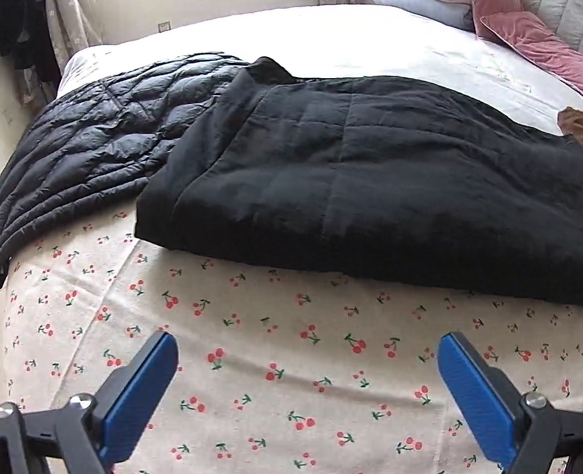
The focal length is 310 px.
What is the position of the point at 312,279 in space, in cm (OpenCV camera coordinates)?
(1.8, 3.6, 25.9)

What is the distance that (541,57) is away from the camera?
2.630 feet

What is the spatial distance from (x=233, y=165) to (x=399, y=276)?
18.0 cm

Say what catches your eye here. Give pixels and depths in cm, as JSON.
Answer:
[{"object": "shiny black puffer jacket", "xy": [91, 152], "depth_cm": 32.2}, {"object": "black quilted garment", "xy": [370, 182], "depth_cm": 26.4}, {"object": "cherry-print sheet", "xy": [294, 385], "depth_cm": 20.1}]

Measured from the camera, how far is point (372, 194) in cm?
25.1

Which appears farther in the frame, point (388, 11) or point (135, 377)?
point (388, 11)

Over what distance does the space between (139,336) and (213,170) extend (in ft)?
0.524

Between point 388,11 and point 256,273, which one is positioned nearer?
point 256,273

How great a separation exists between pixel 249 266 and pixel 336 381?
0.121 metres

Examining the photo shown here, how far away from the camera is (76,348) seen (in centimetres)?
20.5

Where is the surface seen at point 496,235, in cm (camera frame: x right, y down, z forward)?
(17.4, -0.4, 22.5)

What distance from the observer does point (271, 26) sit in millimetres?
822

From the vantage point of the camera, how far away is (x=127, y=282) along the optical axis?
25.1cm

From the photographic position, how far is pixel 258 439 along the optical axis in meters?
0.175

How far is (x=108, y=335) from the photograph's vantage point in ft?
0.711

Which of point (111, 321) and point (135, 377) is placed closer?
point (135, 377)

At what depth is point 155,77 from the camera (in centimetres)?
43.1

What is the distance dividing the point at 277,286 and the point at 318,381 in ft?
0.281
